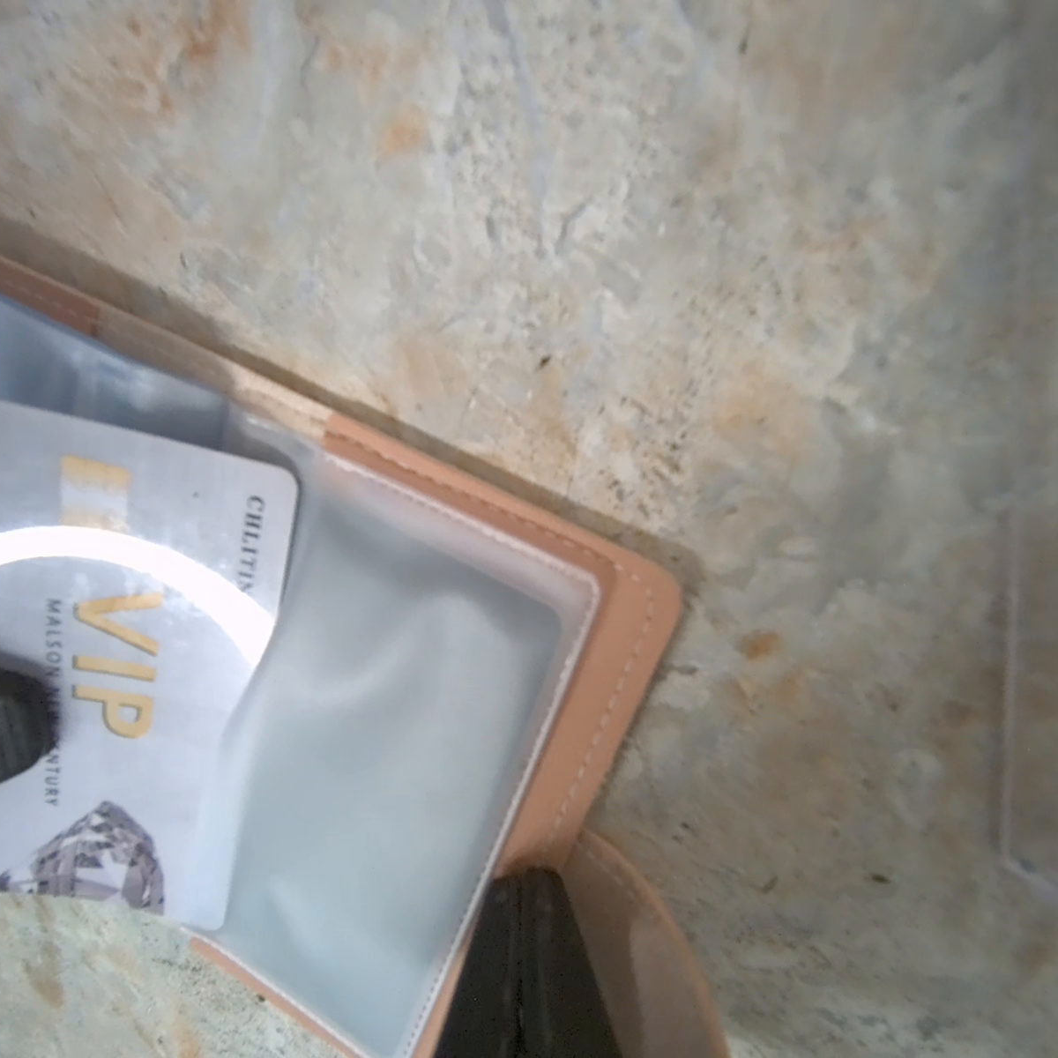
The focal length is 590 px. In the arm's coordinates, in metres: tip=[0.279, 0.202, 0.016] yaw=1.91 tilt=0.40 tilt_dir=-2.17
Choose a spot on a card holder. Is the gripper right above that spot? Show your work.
Card holder: at (472, 637)
Where the gripper would land: (539, 872)
Gap right in the picture ≈ -0.009 m
Gap up in the picture ≈ 0.039 m
Picture right, in the arm's axes = (cos(yaw), sin(yaw)) = (cos(1.91), sin(1.91)) = (-0.333, 0.943)
Picture up, in the arm's axes = (-sin(yaw), cos(yaw)) = (-0.943, -0.333)
Move = gap right * picture right + gap up * picture up = -0.009 * (-0.333, 0.943) + 0.039 * (-0.943, -0.333) = (-0.034, -0.021) m
New position = tip + move = (0.279, 0.202) + (-0.034, -0.021) = (0.245, 0.181) m
Length of the move = sqrt((-0.034)^2 + (-0.021)^2) = 0.040 m
Lined up (within 0.02 m)? 0.040 >= 0.02, so no
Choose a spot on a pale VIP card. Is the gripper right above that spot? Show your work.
Pale VIP card: at (71, 548)
Where the gripper would land: (539, 872)
Gap right in the picture ≈ -0.072 m
Gap up in the picture ≈ 0.052 m
Picture right, in the arm's axes = (cos(yaw), sin(yaw)) = (cos(1.91), sin(1.91)) = (-0.333, 0.943)
Picture up, in the arm's axes = (-sin(yaw), cos(yaw)) = (-0.943, -0.333)
Move = gap right * picture right + gap up * picture up = -0.072 * (-0.333, 0.943) + 0.052 * (-0.943, -0.333) = (-0.025, -0.085) m
New position = tip + move = (0.279, 0.202) + (-0.025, -0.085) = (0.254, 0.117) m
Length of the move = sqrt((-0.025)^2 + (-0.085)^2) = 0.089 m
Lined up (within 0.02 m)? 0.089 >= 0.02, so no
